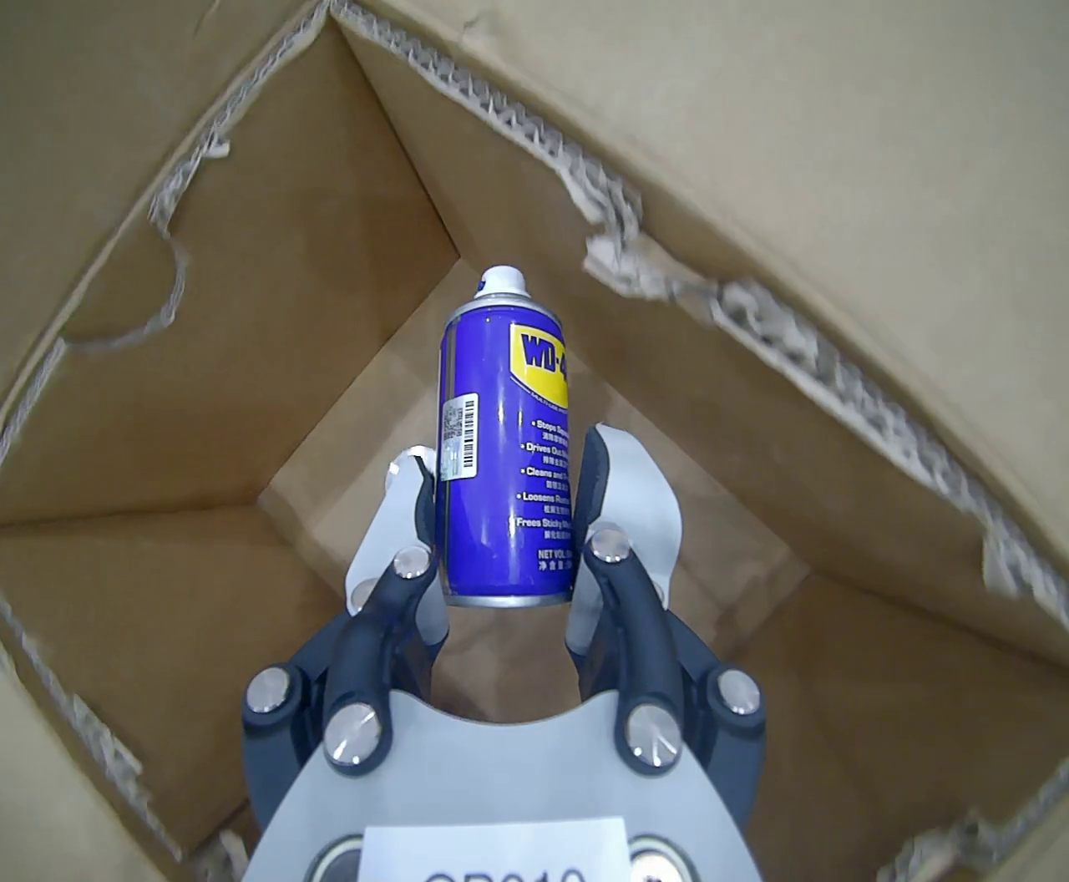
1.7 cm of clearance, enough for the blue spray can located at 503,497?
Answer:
No.
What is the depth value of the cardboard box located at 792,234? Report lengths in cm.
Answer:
Around 8.5 cm.
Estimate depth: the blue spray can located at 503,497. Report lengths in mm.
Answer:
Roughly 101 mm.
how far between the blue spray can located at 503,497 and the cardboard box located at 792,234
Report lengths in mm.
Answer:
I'd say 89 mm.
